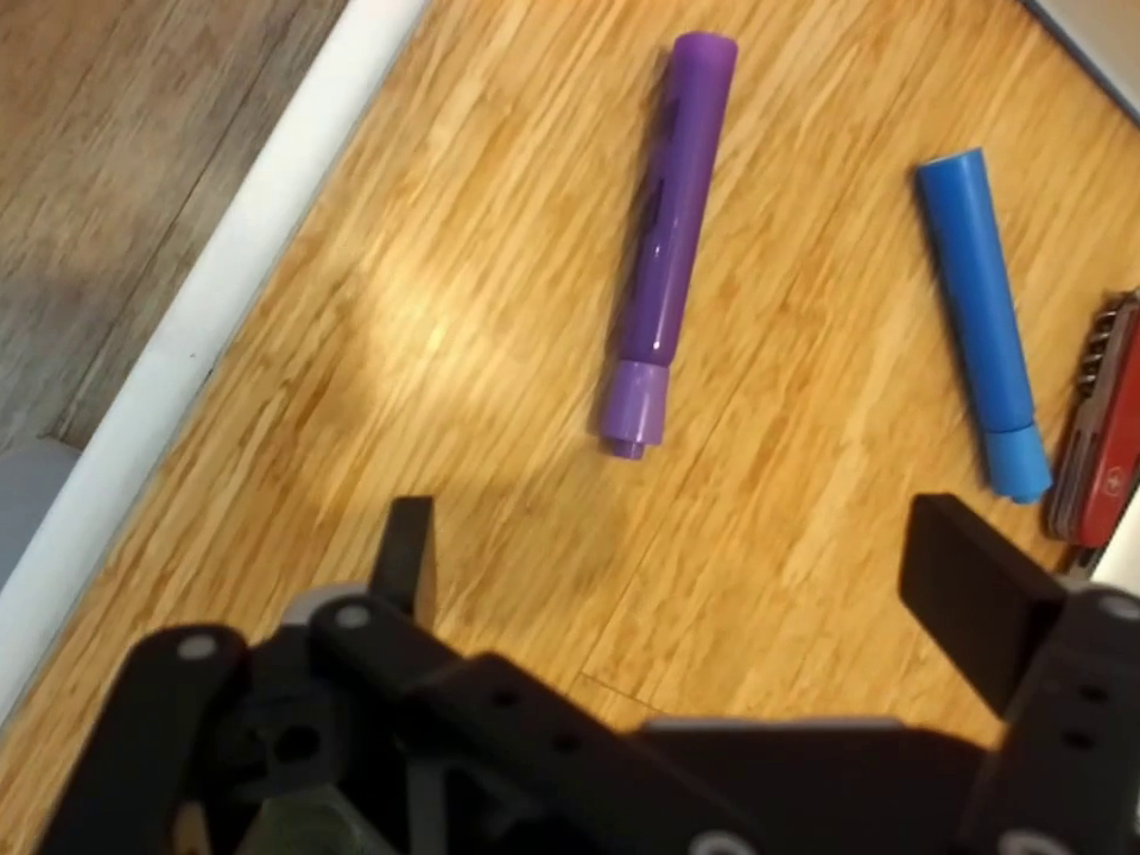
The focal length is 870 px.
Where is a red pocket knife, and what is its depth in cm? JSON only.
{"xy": [1122, 416], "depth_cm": 30.6}
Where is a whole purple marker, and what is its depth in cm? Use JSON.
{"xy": [672, 225], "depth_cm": 24.7}
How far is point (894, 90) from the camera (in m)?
0.28
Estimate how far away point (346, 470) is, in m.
0.25
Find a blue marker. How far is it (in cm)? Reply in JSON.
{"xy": [981, 310], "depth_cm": 28.5}
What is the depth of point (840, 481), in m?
0.29
